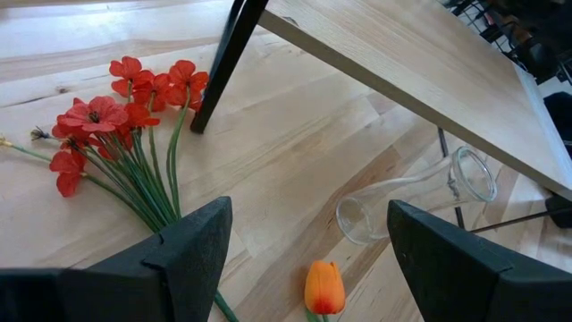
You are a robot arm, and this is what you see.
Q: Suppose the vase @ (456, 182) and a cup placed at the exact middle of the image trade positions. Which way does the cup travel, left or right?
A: right
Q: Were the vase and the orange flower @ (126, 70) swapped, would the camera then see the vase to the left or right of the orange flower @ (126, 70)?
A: left
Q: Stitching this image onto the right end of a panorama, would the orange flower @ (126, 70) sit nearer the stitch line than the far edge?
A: yes
